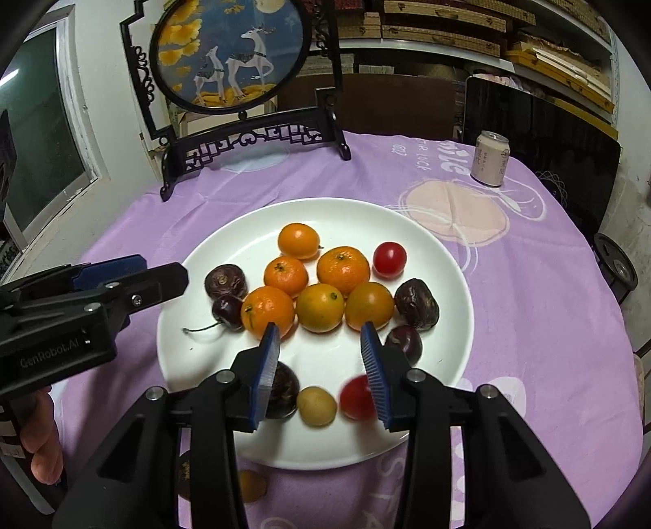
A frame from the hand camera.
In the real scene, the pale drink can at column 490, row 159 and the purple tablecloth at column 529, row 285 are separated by 24 centimetres, point to point.
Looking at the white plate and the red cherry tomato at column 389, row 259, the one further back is the white plate.
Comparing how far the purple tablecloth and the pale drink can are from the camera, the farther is the pale drink can.
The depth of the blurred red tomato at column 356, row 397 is 13 centimetres.
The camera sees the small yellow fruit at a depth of 13 centimetres.
